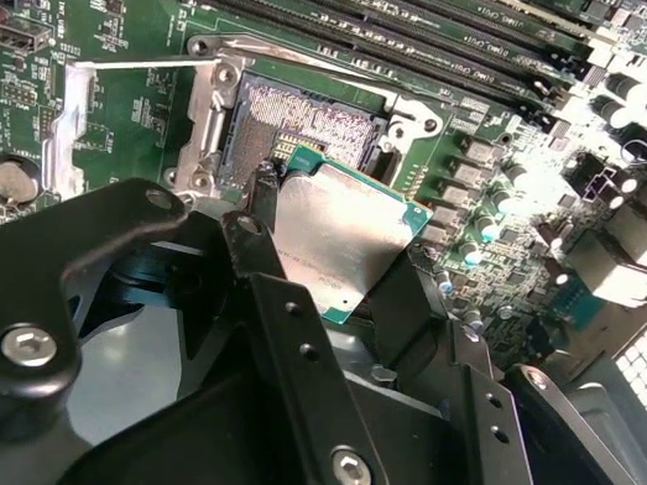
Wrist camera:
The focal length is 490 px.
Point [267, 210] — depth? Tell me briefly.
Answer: I'd estimate 13.0 centimetres.
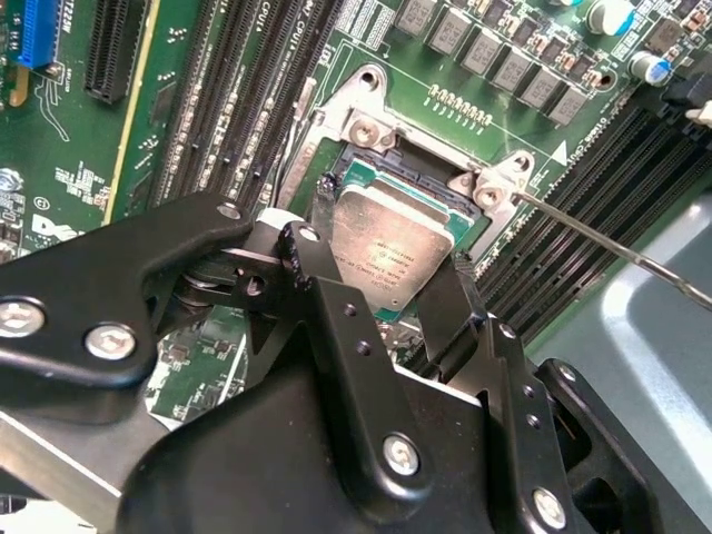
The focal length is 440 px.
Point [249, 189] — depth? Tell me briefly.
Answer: I'd estimate 14.7 centimetres.
